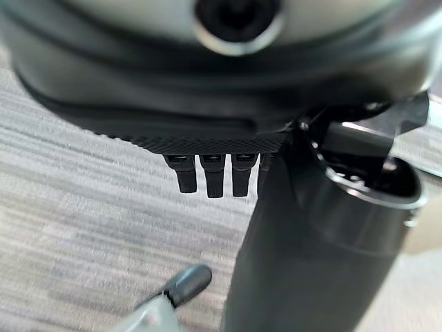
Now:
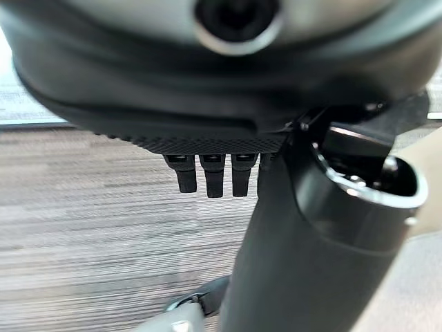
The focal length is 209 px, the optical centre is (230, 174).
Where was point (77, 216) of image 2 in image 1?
hidden
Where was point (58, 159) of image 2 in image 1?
hidden
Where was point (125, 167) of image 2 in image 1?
hidden
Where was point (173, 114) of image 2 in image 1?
on the gripper
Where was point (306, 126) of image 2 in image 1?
on the gripper
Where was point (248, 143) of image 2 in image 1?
on the gripper
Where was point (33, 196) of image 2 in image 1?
hidden
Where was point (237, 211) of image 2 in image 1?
hidden
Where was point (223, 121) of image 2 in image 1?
on the gripper
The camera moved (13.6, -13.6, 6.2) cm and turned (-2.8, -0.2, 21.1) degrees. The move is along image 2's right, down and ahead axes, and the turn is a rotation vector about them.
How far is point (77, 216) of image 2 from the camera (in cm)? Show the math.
Match in image 1: hidden, so can't triangulate
Depth ≈ 55.2 cm
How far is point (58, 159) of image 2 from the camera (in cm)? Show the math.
Match in image 1: hidden, so can't triangulate
Depth ≈ 57.7 cm
